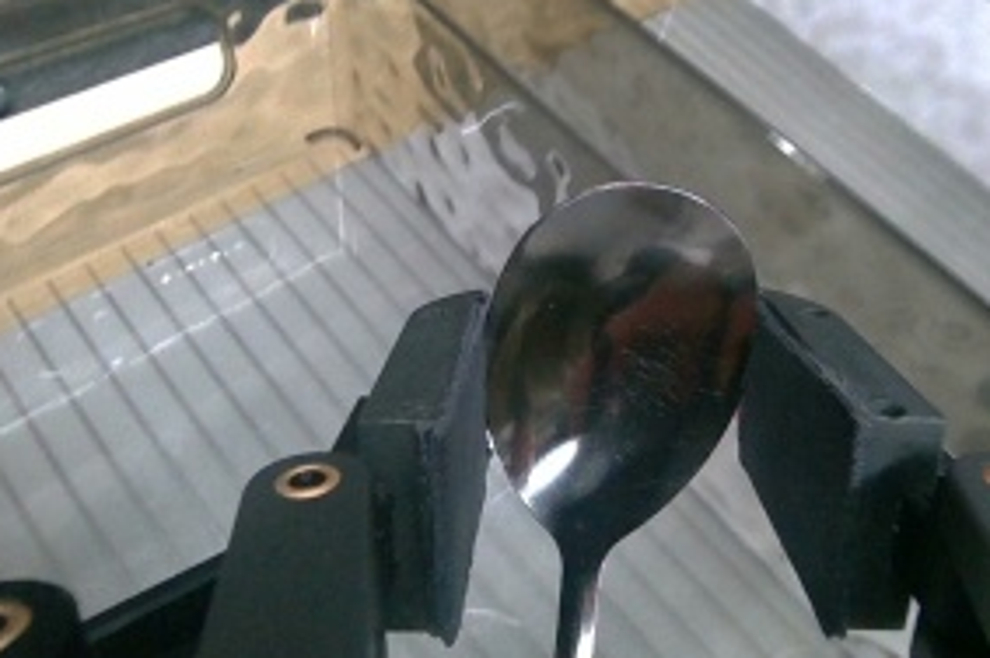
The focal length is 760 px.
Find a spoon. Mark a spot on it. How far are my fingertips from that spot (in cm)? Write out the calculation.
Where the fingertips would meet: at (614, 354), depth: about 11.4 cm
Spoon: at (620, 344), depth: about 9.3 cm
Forward = object depth - fingertip depth = 9.3 - 11.4 = -2.1 cm
Right of the fingertips: about -0.1 cm
Down from the fingertips: about -0.2 cm
Distance = sqrt(forward^2 + right^2 + down^2) = sqrt((-2.1)^2 + (-0.1)^2 + (-0.2)^2) = 2.1 cm
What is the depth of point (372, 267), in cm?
22.6
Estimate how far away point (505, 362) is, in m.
0.095
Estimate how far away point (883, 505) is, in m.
0.073
